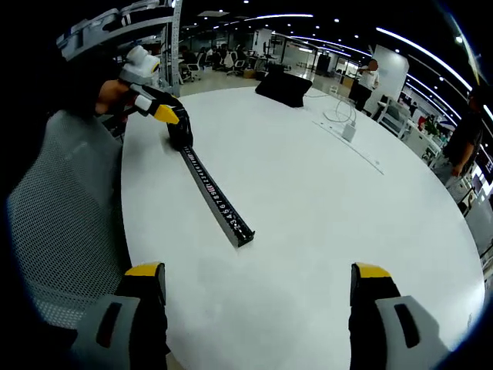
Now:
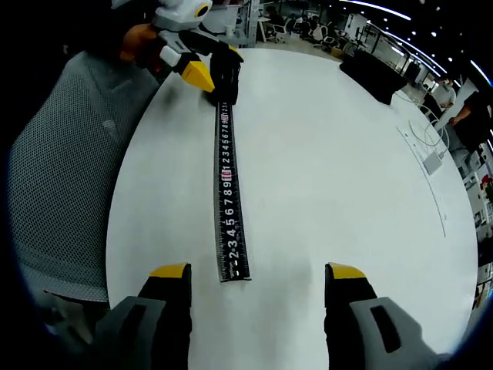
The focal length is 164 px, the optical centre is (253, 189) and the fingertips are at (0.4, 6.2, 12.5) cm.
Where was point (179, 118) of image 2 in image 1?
[154, 163]
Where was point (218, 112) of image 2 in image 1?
[184, 154]
